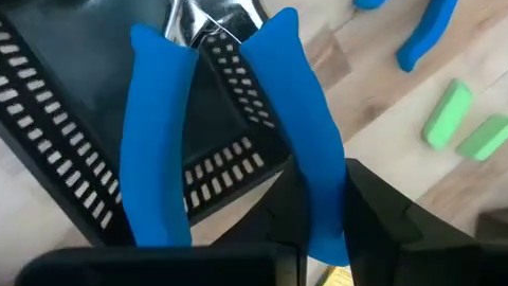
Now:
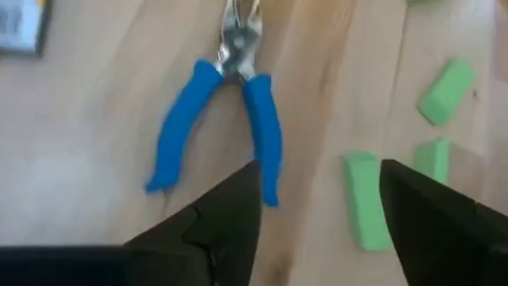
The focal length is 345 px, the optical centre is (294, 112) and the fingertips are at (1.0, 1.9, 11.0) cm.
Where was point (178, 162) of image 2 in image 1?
[382, 0]
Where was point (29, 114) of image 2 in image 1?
out of view
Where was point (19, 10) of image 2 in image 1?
out of view
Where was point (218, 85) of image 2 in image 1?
out of view
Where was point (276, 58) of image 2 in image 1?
out of view
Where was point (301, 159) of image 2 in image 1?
[432, 60]
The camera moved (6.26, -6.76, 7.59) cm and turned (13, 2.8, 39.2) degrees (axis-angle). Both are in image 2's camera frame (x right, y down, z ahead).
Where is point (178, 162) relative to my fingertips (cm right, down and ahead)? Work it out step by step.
In image 1: (382, 0)
Lens distortion: small
Corrected for the turn = (382, 0) rotated by (-13, -2.8, -39.2) degrees = (301, 54)
Disparity in x = 301 - 178 = 123 px
Pixels from centre = 301 - 294 = 7 px
Depth = (focal length * move right - pixels from centre * move ahead) / disparity = (345 * 6.26 - 7 * 7.59) / 123 = (2159.7 - 53.13) / 123 = 2106.57 / 123 = 17.1 cm
Right of the camera = (x - centre x) * depth / focal length = (178 - 294) * 17.1 / 345 = -5.7 cm
Down from the camera = (y - centre y) * depth / focal length = (162 - 112) * 17.1 / 345 = 2.5 cm
Offset = (right, down, depth) - fingertips = (-5.7, 2.5, 17.1) - (1.0, 1.9, 11.0) = (-6.7, 0.6, 6.1) cm
Between the fingers? no
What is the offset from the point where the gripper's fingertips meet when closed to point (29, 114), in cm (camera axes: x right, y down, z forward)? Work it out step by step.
In image 1: out of view, so can't triangulate
Estimated depth: about 16.6 cm
Right of the camera: about -13.0 cm
Down from the camera: about 0.1 cm
Offset = (right, down, depth) - fingertips = (-13.0, 0.1, 16.6) - (1.0, 1.9, 11.0) = (-14.0, -1.8, 5.6) cm
Between the fingers? no
